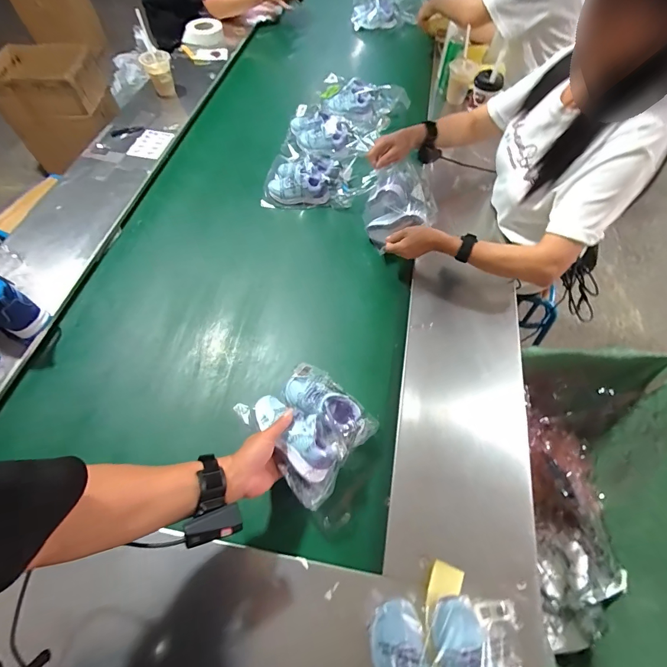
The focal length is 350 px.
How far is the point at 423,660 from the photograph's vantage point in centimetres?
46.4

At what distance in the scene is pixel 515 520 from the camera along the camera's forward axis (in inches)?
23.54

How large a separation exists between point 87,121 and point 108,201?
3.673ft

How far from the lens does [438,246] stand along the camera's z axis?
30.74 inches

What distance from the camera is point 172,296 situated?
87.9 cm

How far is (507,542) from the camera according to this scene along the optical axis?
0.589m

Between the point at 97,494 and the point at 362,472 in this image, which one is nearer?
the point at 97,494

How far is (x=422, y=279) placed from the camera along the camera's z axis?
0.930m

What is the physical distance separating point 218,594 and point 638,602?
3.284ft

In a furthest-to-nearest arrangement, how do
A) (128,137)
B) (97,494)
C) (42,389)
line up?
(128,137), (42,389), (97,494)

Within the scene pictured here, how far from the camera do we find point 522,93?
2.841 feet

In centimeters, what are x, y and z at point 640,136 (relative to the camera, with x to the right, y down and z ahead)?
(53.8, -34.5, 61.4)

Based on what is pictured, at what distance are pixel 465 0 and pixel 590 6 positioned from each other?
2.627 feet

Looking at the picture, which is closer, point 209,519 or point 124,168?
point 209,519

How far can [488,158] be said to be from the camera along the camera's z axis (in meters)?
1.198

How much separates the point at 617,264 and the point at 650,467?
1.305 m

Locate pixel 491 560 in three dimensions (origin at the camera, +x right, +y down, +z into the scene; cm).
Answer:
(26.2, 37.6, 58.6)

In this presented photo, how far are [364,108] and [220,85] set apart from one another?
60.9 centimetres

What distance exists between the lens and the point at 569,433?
3.531 feet

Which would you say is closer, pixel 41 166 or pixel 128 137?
pixel 128 137

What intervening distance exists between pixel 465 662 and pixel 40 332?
3.206 feet

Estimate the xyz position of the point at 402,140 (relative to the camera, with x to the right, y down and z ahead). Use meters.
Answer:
(0.166, -0.462, 0.845)

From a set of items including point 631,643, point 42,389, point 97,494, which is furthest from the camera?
point 631,643
